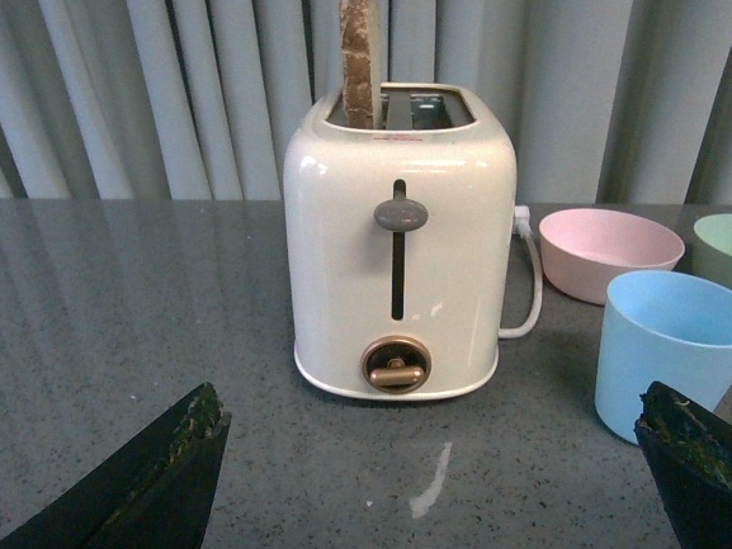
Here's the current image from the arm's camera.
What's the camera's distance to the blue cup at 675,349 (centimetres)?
23.6cm.
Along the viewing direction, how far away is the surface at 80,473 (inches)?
10.7in.
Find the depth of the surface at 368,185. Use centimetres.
24.1cm.
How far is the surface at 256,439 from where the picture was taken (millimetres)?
291mm.
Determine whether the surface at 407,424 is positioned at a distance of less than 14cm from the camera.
No.
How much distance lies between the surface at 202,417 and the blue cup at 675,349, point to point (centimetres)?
23.1cm.
